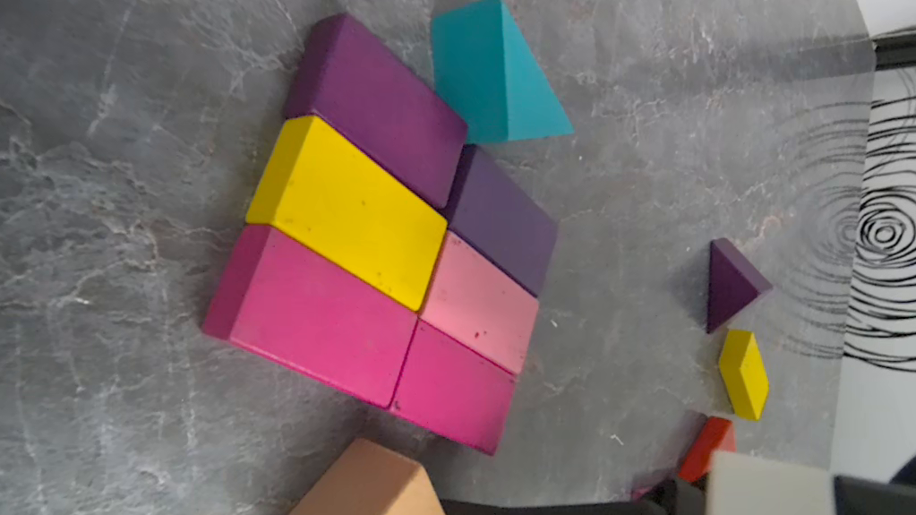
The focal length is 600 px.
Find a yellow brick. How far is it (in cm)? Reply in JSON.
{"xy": [328, 197], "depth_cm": 16.0}
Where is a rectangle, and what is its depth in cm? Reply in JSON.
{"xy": [292, 309], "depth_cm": 15.5}
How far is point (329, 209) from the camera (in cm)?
16.1
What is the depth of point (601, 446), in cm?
30.3
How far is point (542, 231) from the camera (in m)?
0.23
